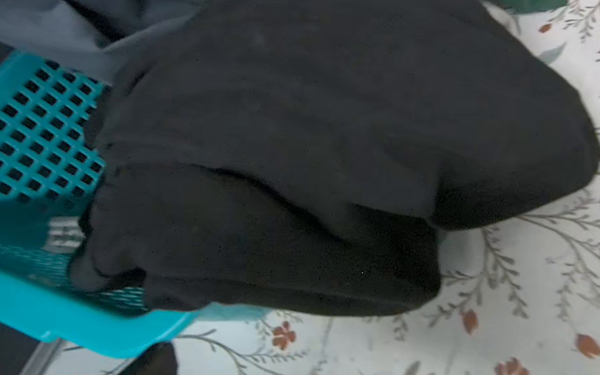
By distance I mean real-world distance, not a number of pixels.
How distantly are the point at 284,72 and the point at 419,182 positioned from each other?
0.073 meters

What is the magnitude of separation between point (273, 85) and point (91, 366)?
9.53 inches

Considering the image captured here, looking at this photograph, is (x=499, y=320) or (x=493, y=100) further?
(x=499, y=320)

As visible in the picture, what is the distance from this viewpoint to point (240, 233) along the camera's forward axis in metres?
0.178

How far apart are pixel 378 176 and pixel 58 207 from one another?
295 millimetres

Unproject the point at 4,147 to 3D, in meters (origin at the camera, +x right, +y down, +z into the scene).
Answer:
(-0.201, -0.031, 0.361)

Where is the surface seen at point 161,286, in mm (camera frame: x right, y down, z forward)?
(-48, 32, 183)

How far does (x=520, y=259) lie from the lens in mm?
232

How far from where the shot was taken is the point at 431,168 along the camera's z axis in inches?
7.63

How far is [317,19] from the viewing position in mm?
172

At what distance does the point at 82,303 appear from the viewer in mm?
208

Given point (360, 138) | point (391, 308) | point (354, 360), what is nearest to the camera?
point (360, 138)

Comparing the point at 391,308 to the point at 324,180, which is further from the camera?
the point at 391,308

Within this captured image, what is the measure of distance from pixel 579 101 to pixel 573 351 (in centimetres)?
12.2

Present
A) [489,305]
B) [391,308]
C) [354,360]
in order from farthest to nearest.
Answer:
[354,360], [489,305], [391,308]

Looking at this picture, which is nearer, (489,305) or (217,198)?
(217,198)

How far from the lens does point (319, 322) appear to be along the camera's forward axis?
27.2 centimetres

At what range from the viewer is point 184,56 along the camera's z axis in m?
0.181

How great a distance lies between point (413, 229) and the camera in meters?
0.212

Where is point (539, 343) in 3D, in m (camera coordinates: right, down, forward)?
(0.118, 0.072, 0.212)

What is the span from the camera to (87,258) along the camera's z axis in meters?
0.195

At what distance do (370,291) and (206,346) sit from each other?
0.466ft

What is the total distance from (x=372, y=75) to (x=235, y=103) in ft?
0.171
